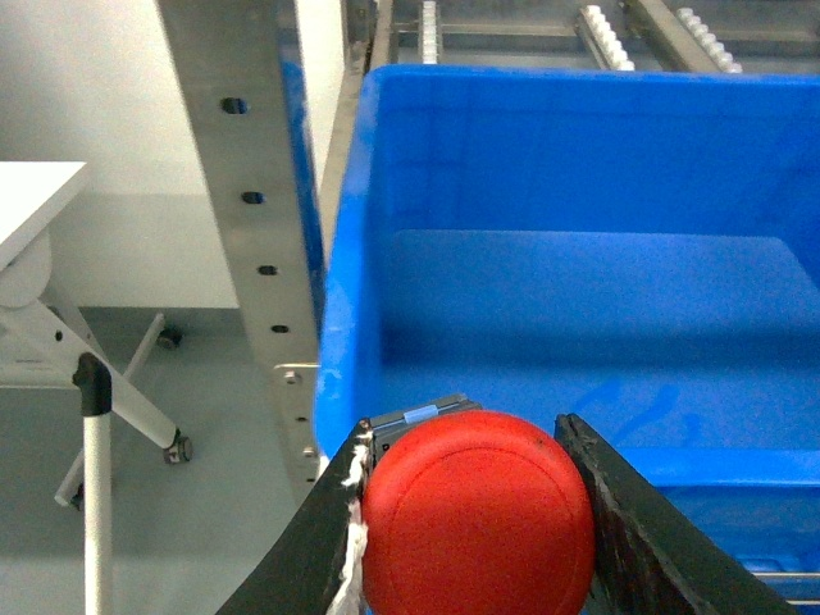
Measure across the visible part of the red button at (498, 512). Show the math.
True size ≈ 3.4 cm
Opposite edges: (363, 512), (591, 512)
Size in pixels = 591 − 363 = 228 px
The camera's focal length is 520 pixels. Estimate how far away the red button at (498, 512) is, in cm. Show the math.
Depth = focal length × true size / size in pixels = 520 × 3.4 / 228 = 7.8 cm
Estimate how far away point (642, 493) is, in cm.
7.4
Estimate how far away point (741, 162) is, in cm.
44.8
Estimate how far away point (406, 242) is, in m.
0.491
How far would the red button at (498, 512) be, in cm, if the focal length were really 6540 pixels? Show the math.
Depth = focal length × true size / size in pixels = 6540 × 3.4 / 228 = 97.5 cm
